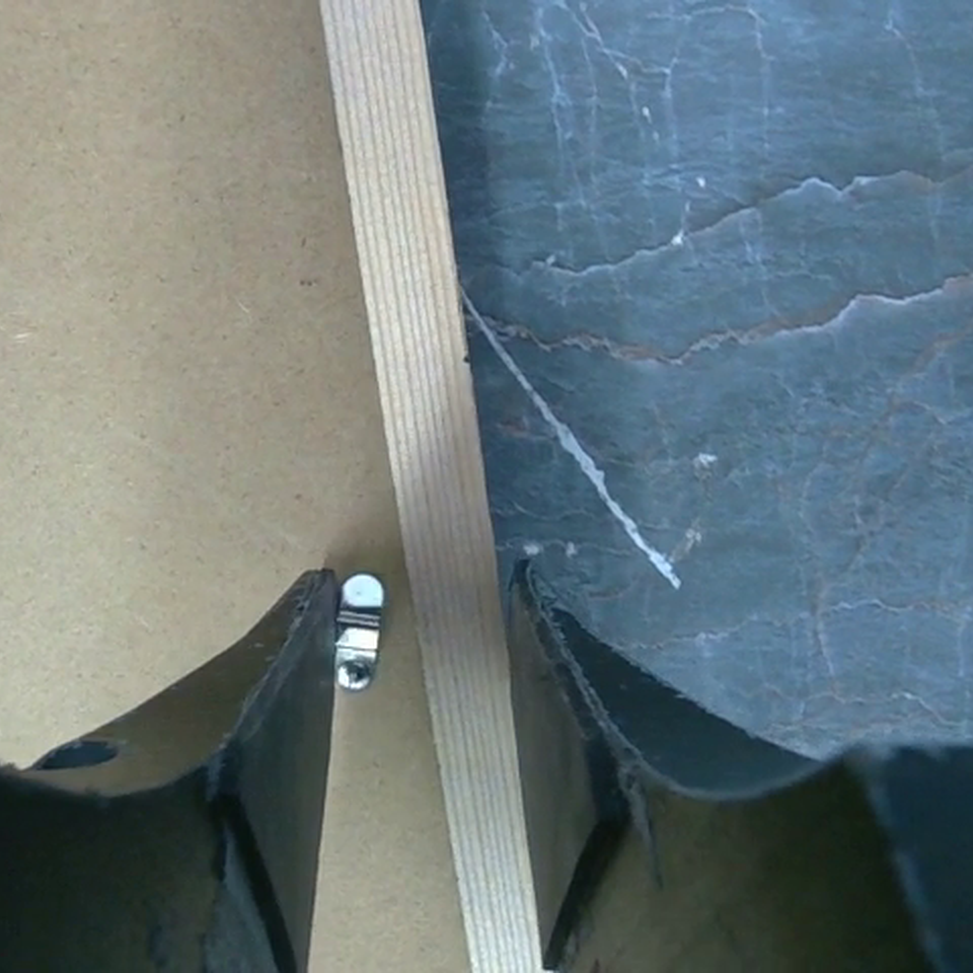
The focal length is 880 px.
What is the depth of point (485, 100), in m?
0.147
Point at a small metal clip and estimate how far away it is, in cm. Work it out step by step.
Position in the image: (363, 588)
Edges: (351, 690), (364, 574)
Size in pixels = sqrt((364 - 351)^2 + (690 - 574)^2) = 117 px
Real size: about 2.2 cm
Depth = focal length * real size / size in pixels = 880 * 2.2 / 117 = 16.5 cm
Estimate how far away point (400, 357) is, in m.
0.139
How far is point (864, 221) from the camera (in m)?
0.150
